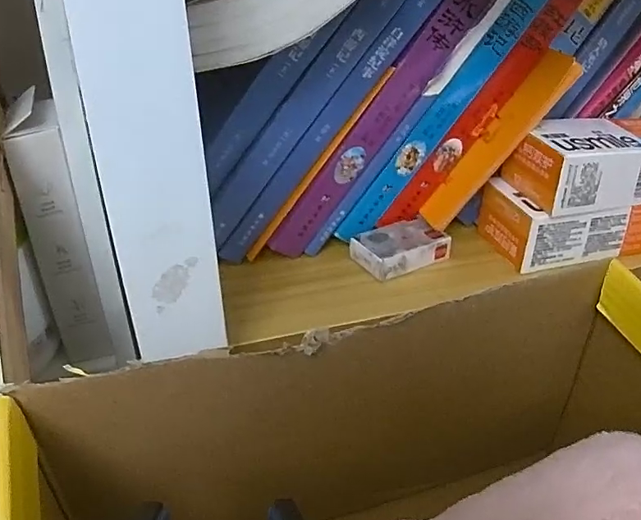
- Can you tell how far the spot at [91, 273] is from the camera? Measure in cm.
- ~31.5 centimetres.
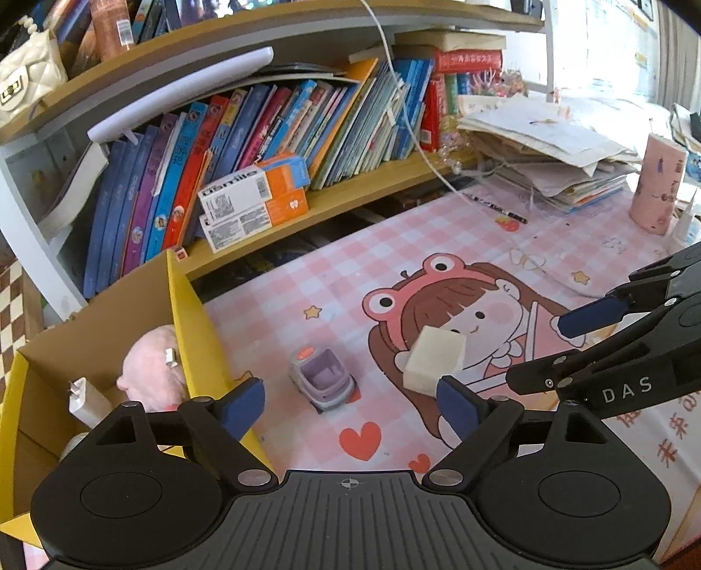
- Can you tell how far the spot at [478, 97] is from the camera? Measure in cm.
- ~50.5 centimetres.
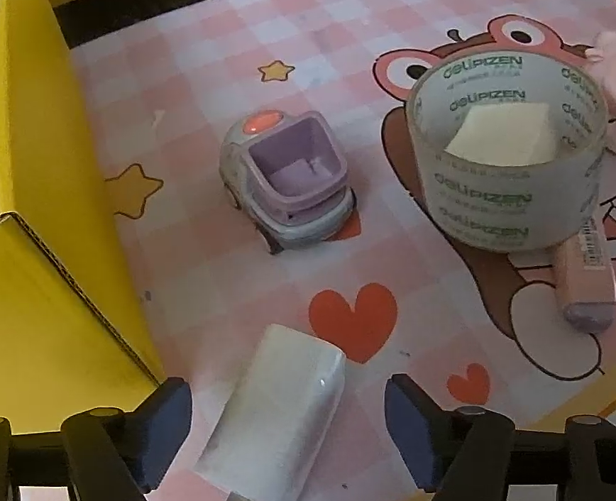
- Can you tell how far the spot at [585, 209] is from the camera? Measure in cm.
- ~19.2 centimetres.
